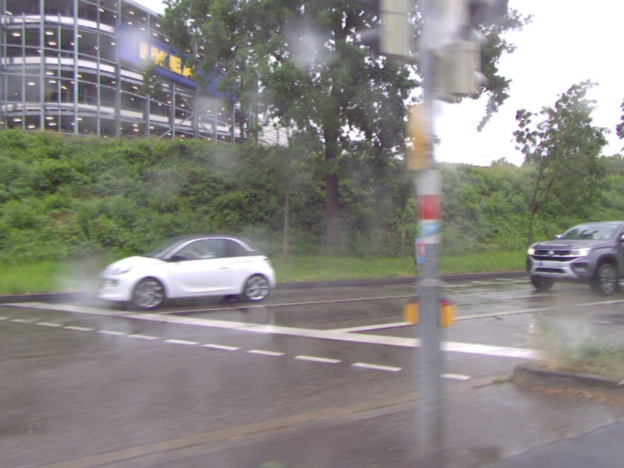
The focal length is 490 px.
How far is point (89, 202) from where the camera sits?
65.1 ft

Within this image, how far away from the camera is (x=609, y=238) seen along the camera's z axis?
493 inches

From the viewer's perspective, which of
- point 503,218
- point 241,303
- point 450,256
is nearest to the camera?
point 241,303

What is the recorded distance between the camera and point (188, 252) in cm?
1000

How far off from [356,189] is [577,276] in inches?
683

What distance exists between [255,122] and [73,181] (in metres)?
10.8

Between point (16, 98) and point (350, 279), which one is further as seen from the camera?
point (16, 98)

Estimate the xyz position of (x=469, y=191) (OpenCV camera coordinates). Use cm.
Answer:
(1080, -283, 3403)

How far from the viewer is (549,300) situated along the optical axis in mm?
12701

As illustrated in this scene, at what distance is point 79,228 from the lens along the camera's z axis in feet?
54.4

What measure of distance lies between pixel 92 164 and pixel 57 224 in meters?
7.71

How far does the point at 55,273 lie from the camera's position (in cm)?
1298

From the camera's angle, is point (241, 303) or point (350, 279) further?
point (350, 279)

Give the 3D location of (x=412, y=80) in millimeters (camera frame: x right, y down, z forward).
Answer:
(611, -896, 2992)

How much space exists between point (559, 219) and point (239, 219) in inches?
973

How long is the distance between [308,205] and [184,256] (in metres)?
17.3

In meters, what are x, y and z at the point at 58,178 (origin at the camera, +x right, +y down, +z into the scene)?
(-11.35, -2.36, 21.63)

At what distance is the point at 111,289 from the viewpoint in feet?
32.2

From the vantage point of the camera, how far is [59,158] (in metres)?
23.3

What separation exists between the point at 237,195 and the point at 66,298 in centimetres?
1357

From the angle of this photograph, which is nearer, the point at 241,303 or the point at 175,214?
the point at 241,303

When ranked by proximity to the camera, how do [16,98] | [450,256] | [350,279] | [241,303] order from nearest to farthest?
1. [241,303]
2. [350,279]
3. [450,256]
4. [16,98]

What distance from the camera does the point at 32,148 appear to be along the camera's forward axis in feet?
75.6
